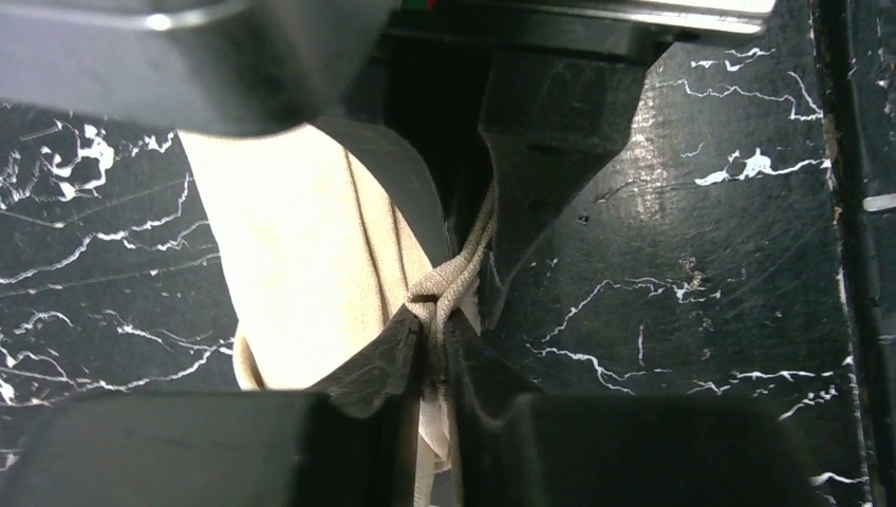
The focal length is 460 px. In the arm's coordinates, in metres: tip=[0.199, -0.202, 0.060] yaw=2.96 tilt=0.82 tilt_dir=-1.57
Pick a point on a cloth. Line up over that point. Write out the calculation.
Cloth: at (324, 261)
Where the gripper would land: (455, 290)
Gap right in the image ~ -0.056 m
Gap up in the image ~ 0.012 m
Image right, in the arm's axes = (cos(yaw), sin(yaw)) = (cos(2.96), sin(2.96)) = (-0.984, 0.181)
Image up, in the arm's axes = (-sin(yaw), cos(yaw)) = (-0.181, -0.984)
Move = gap right * image right + gap up * image up = -0.056 * (-0.984, 0.181) + 0.012 * (-0.181, -0.984) = (0.053, -0.022) m
Target = tip + move = (0.199, -0.202) + (0.053, -0.022) = (0.252, -0.224) m
Length of the move = sqrt(0.053**2 + (-0.022)**2) = 0.057 m
Lined up to begin with (within 0.02 m)? 0.057 >= 0.02, so no
